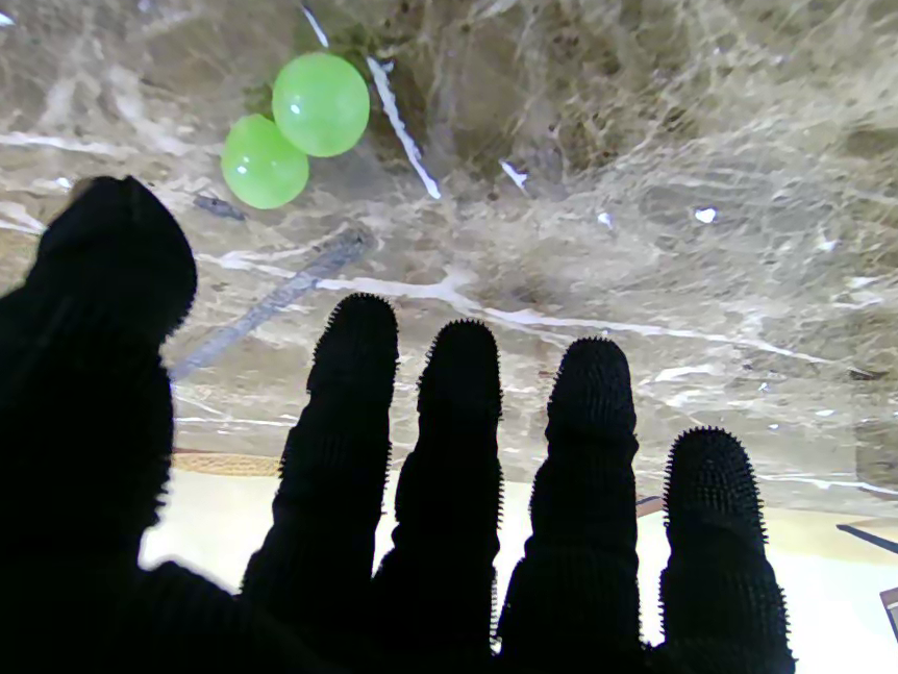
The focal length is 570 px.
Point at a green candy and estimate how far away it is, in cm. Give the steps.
Position in the image: (323, 101)
Endpoints: (273, 104), (369, 104)
Apparent size = 369 - 273 = 96 px
Physical size: about 1.9 cm
Distance from the camera = focal length * physical size / apparent size = 570 * 1.9 / 96 = 11.3 cm
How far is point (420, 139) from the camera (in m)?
0.133
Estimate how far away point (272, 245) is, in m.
0.179
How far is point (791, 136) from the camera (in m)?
0.119
